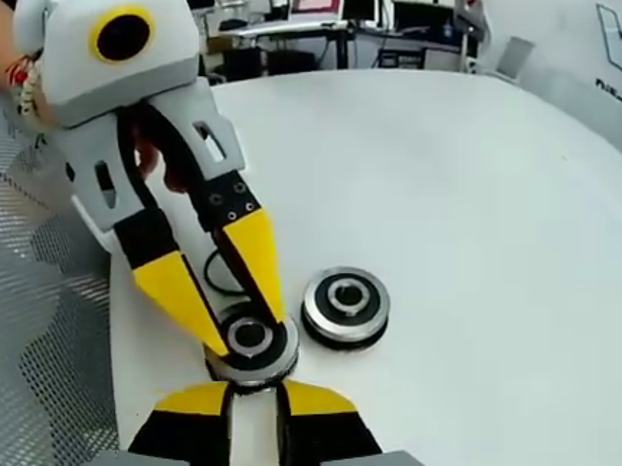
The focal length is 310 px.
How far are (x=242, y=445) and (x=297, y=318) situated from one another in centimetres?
7.0

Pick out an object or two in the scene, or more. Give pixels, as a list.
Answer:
- rubber ring (287, 353)

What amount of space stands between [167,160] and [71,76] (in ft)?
0.235

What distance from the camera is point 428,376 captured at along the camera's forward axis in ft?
0.420

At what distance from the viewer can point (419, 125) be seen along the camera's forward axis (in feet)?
1.204

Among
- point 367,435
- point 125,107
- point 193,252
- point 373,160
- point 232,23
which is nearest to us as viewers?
point 367,435

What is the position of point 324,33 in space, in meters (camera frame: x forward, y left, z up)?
(0.641, -0.055, 0.493)

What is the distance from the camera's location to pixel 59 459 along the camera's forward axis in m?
0.072

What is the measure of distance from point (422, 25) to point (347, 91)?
115.57 inches

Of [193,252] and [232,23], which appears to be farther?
[232,23]

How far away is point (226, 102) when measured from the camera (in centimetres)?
43.2

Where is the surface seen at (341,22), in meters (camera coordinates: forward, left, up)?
(0.580, -0.094, 0.483)

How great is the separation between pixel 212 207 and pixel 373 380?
10.7cm

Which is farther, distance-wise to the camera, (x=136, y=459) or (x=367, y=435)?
(x=367, y=435)

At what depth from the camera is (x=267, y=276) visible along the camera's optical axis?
125 millimetres

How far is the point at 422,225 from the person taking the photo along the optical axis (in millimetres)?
213

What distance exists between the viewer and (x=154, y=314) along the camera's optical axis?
14.7 centimetres

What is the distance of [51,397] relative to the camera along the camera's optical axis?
9.3cm
